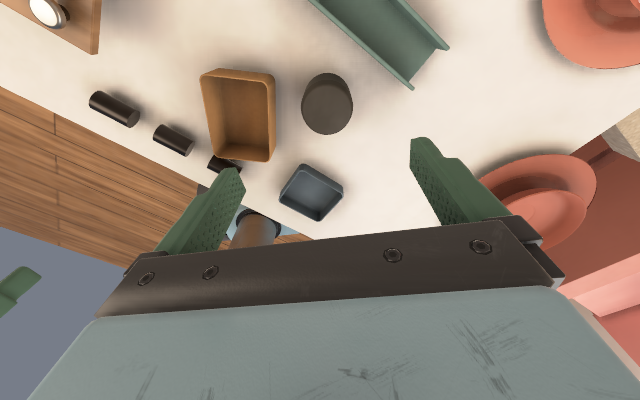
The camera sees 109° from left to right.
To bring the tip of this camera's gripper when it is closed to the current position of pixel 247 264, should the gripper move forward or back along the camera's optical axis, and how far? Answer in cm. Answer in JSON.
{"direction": "back", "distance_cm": 8.6}

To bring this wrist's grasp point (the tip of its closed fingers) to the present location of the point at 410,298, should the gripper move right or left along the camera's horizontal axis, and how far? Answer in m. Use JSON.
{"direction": "right", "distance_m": 0.018}

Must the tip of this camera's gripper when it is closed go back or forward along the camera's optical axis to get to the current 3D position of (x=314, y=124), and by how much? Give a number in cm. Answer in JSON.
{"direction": "forward", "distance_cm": 15.9}

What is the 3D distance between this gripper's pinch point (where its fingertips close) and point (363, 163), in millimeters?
291

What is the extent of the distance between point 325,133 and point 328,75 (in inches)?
3.02

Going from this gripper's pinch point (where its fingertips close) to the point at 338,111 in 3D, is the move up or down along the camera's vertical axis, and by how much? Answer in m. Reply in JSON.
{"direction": "up", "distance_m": 0.093}

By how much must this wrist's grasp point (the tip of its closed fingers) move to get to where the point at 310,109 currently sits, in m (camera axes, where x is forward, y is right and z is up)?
(0.147, -0.013, 0.095)

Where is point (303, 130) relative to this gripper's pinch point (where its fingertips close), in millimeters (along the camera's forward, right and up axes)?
(242, -29, 97)

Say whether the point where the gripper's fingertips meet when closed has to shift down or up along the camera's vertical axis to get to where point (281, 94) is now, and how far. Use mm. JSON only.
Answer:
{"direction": "up", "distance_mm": 142}

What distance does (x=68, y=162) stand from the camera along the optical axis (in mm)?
1281

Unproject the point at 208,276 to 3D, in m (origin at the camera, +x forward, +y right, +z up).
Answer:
(0.064, -0.031, -0.021)

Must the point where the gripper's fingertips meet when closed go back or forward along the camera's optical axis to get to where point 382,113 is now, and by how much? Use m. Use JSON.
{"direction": "forward", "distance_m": 0.221}

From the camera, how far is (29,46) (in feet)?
1.087

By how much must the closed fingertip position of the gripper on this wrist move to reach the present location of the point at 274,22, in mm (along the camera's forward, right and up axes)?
(155, -61, 213)

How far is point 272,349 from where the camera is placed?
0.150ft

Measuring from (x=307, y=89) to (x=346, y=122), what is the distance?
65 millimetres

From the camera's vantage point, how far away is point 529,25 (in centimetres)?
30.0

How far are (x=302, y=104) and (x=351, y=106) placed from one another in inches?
2.47

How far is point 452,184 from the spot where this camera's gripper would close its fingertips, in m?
0.078

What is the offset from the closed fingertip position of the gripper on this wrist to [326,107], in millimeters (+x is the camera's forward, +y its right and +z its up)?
(145, 7, 97)
